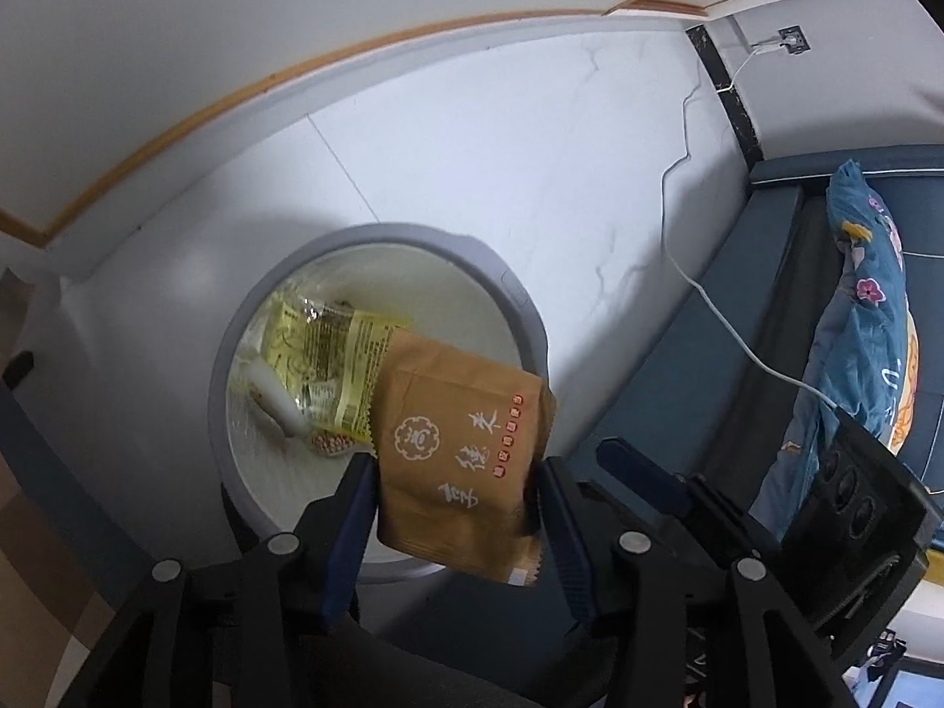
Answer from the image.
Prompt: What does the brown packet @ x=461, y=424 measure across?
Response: 0.043 metres

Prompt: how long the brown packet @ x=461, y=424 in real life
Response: 0.061 metres

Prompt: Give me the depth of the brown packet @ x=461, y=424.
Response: 0.110 metres

